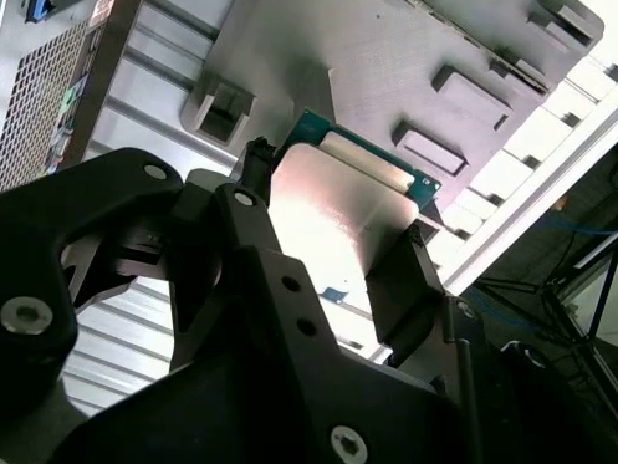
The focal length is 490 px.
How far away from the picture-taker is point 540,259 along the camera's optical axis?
4.765ft

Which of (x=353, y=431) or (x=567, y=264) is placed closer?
(x=353, y=431)

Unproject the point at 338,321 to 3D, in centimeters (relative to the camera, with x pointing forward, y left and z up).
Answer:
(48.7, -2.9, -8.8)

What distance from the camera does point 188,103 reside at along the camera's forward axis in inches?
13.60

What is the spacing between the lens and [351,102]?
1.147 feet

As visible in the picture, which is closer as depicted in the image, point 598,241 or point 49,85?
point 49,85

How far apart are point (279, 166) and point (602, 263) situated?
1.39m

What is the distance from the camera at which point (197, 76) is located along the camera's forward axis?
0.34 m

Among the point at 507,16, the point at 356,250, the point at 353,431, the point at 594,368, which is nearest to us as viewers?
the point at 353,431

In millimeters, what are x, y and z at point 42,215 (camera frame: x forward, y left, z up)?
(81, 45, 3)

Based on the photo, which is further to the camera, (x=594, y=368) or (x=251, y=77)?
(x=594, y=368)

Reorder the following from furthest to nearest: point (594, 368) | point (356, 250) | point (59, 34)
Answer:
1. point (594, 368)
2. point (59, 34)
3. point (356, 250)

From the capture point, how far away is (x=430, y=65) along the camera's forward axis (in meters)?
0.34

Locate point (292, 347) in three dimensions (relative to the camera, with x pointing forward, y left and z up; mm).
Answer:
(76, 3, -18)

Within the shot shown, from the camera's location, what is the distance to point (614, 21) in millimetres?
333

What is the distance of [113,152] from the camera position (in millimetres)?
107

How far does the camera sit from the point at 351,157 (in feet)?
0.51

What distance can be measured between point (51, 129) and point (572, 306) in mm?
1447

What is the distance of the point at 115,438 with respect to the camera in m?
0.06

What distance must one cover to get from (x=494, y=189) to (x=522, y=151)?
0.119 ft

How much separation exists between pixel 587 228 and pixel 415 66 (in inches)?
49.91
